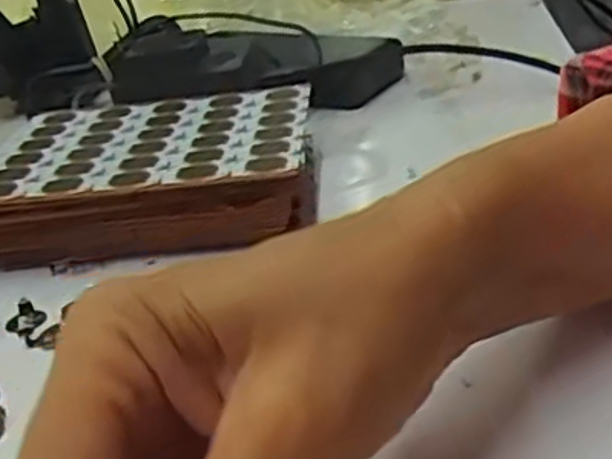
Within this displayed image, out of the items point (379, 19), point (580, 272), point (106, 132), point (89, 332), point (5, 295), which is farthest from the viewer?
point (379, 19)

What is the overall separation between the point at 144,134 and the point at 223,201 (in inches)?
3.10

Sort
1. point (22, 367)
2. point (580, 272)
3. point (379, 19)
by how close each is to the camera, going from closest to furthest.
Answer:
point (580, 272) < point (22, 367) < point (379, 19)

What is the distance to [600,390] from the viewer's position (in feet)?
0.880

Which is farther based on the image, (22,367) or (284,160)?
(284,160)

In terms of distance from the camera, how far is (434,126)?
49.3 centimetres

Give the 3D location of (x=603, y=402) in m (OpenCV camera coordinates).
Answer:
(0.091, 0.053, 0.263)

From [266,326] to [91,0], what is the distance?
562 mm

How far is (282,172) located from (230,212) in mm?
29

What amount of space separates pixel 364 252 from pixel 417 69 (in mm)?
387

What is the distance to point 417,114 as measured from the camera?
0.502m

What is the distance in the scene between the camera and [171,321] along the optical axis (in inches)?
7.46

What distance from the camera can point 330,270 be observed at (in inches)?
7.83

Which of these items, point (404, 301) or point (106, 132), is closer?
point (404, 301)

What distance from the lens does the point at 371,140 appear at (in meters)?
0.480

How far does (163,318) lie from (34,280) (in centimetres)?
21.0

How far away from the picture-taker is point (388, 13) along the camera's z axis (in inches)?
27.09

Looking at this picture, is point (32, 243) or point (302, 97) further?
point (302, 97)

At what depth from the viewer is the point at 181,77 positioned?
18.22 inches

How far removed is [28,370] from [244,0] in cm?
43.3

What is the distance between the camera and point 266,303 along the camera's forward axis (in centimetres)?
19.1

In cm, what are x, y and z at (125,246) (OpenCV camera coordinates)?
(-8.0, 0.7, 38.0)

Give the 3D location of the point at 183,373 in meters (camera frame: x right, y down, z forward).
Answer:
(-0.027, 0.031, 0.188)
